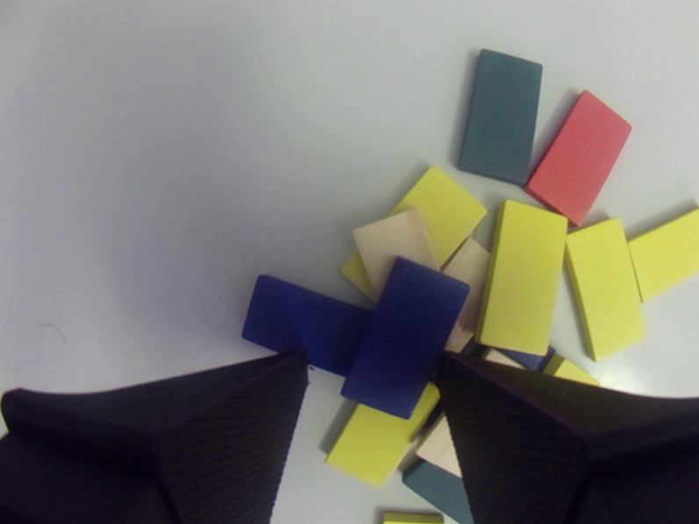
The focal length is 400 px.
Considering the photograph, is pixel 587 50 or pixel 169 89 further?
pixel 169 89

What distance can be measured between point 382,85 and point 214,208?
0.068 meters

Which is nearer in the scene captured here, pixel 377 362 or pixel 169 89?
pixel 377 362

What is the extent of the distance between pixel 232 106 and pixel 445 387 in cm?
11.4

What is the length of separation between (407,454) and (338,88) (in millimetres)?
121

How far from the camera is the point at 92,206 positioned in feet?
0.454

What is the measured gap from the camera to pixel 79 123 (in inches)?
5.52

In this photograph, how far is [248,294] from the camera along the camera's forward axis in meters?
0.128

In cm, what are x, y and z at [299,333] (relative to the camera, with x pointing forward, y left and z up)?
(12.0, 1.5, -2.1)

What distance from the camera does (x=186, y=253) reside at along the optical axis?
0.131 m

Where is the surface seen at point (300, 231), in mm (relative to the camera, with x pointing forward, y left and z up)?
(124, 15, 9)

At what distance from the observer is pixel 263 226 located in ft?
0.414

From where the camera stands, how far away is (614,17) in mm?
105

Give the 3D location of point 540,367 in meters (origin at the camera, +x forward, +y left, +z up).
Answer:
(0.107, -0.056, -0.032)

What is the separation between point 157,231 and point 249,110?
0.176 feet

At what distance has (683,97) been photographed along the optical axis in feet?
0.334

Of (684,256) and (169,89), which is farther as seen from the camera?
(169,89)

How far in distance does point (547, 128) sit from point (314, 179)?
7.6 cm

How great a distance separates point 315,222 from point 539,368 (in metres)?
0.081

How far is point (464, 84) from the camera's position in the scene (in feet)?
0.379

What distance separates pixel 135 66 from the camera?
13.5cm
